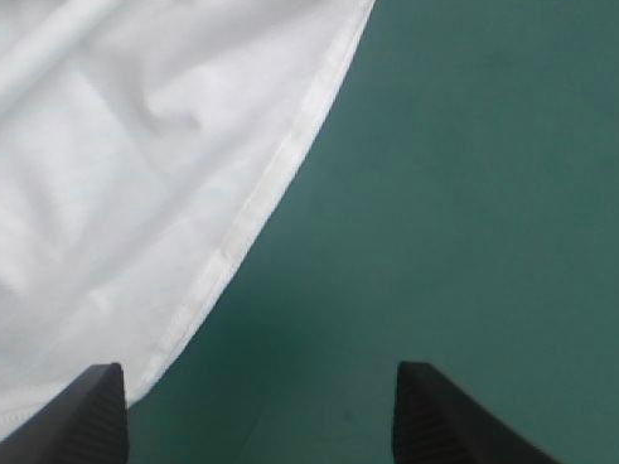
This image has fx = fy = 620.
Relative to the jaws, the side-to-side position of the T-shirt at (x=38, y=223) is 80 mm left.
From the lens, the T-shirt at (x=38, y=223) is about 231 mm away.
